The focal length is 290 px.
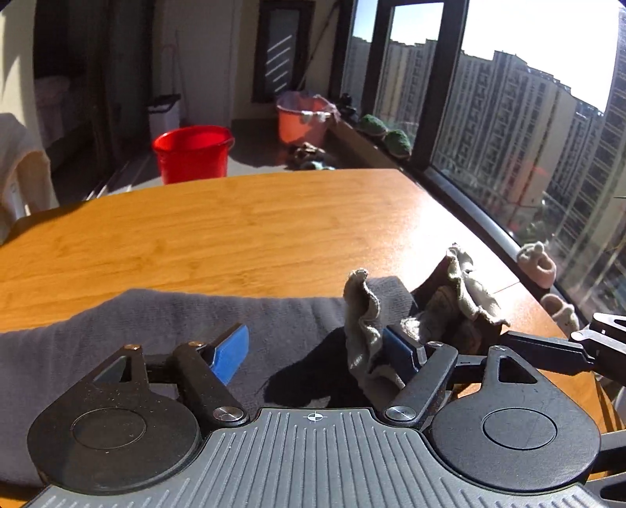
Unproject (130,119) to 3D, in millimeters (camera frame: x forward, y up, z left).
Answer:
(1558, 941, 1258)

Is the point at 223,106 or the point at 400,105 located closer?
the point at 400,105

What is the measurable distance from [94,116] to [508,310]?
1.84m

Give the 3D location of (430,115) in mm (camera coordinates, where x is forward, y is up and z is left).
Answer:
(1178, 658, -541)

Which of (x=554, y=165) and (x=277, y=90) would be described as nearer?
(x=554, y=165)

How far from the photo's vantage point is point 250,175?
1.217 ft

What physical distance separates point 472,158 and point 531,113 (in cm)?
36.3

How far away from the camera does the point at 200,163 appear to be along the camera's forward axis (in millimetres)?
1050

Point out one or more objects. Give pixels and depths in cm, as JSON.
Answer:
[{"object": "garment", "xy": [164, 324], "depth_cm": 17.5}, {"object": "desk", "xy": [243, 234], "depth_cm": 27.5}, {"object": "red bucket", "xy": [192, 154], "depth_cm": 102.0}]

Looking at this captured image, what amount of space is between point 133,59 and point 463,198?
7.262 ft

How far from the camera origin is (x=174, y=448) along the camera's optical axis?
0.152 ft

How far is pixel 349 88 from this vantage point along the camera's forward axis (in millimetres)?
2150

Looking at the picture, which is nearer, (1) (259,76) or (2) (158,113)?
(2) (158,113)

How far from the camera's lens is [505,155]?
945 millimetres

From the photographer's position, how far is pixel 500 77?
2.749 feet

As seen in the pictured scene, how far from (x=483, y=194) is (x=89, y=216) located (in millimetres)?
1300

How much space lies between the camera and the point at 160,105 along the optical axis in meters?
1.52

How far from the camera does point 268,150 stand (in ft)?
6.15
